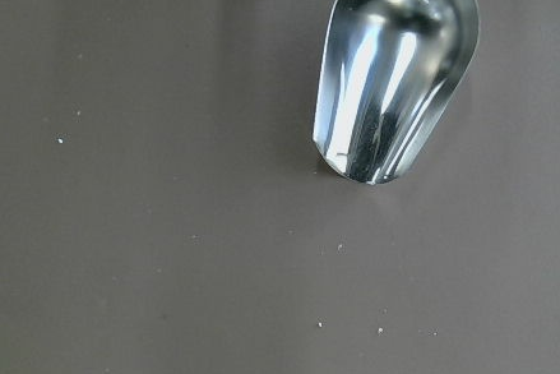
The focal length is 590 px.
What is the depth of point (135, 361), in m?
0.40
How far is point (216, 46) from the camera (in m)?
0.42
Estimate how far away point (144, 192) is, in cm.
41.3
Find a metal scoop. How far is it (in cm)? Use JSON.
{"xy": [403, 24], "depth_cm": 39.8}
